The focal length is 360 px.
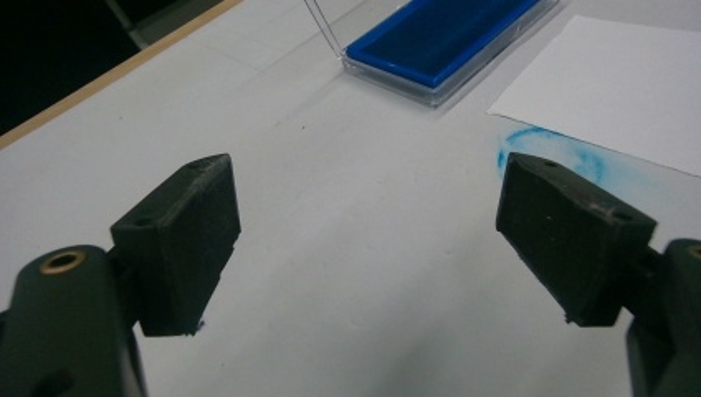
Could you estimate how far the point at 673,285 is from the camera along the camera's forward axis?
0.199ft

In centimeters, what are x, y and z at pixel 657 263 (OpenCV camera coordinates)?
(6.0, 1.3, 7.0)

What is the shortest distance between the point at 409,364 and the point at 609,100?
17.1 centimetres

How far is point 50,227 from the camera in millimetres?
242

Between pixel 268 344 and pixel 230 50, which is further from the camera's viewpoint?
pixel 230 50

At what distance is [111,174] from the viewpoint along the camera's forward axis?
10.37 inches

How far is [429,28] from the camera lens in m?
0.250

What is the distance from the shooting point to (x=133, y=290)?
6.9 cm

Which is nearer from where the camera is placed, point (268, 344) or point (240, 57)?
point (268, 344)

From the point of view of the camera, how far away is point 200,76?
0.327m

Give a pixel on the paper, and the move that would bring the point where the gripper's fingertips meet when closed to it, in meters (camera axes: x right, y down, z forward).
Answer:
(620,81), offset (0.142, -0.059, 0.086)

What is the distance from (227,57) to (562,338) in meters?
0.341

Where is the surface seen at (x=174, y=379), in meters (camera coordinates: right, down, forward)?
(-0.076, 0.078, 0.153)

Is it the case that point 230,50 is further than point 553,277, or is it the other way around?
point 230,50

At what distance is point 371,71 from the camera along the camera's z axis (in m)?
0.245

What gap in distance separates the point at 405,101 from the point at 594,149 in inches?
4.25

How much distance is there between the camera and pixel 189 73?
1.110ft

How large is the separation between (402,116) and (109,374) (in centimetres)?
20.2
